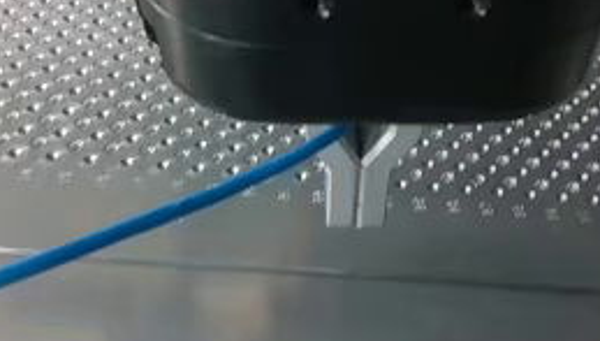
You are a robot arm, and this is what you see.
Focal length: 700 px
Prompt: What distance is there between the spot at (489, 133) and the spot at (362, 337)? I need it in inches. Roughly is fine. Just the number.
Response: 8

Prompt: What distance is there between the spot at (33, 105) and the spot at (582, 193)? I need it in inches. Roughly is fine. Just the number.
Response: 13

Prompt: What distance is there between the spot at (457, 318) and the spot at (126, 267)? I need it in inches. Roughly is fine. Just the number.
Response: 7

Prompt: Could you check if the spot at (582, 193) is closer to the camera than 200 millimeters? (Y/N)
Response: N

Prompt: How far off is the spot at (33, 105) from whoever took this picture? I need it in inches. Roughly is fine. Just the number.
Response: 17

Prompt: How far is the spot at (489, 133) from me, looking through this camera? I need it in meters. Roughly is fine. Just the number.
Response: 0.46

